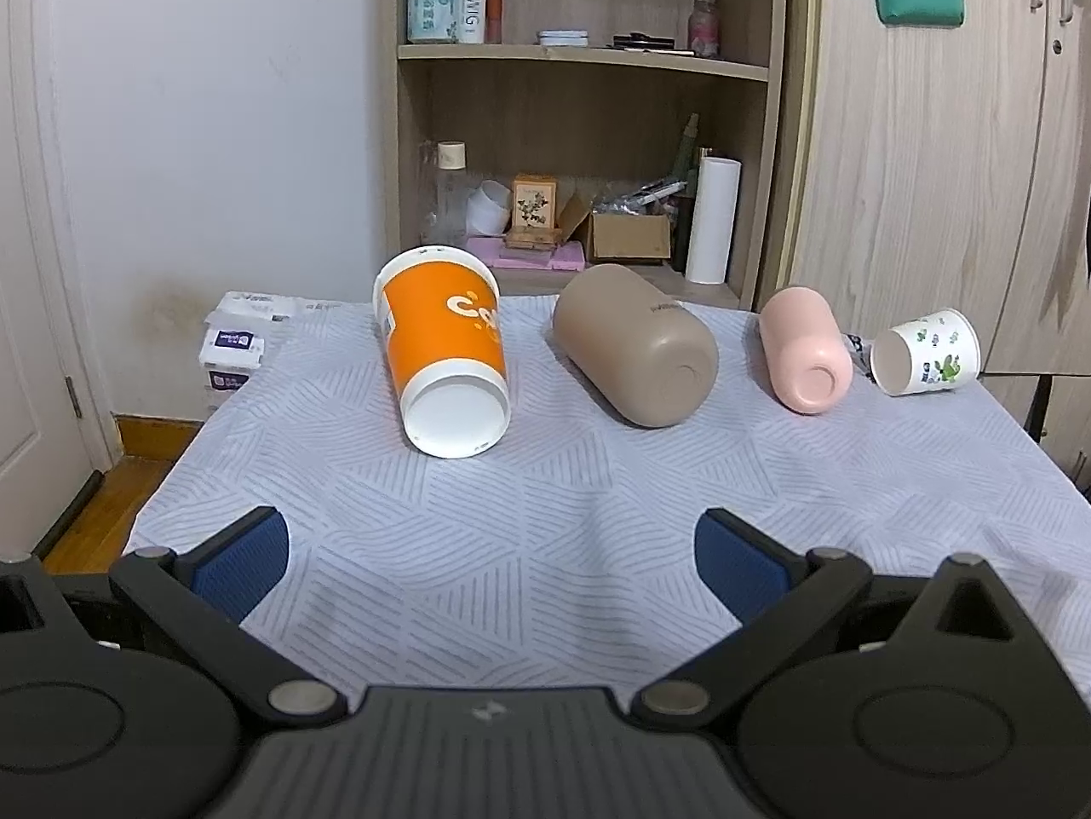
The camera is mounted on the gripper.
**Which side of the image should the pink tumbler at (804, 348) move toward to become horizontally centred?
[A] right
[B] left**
[B] left

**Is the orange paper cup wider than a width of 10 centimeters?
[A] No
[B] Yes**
[A] No

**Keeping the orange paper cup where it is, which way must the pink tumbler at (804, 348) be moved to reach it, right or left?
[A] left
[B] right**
[A] left

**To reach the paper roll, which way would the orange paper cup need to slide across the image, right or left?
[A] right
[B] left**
[A] right

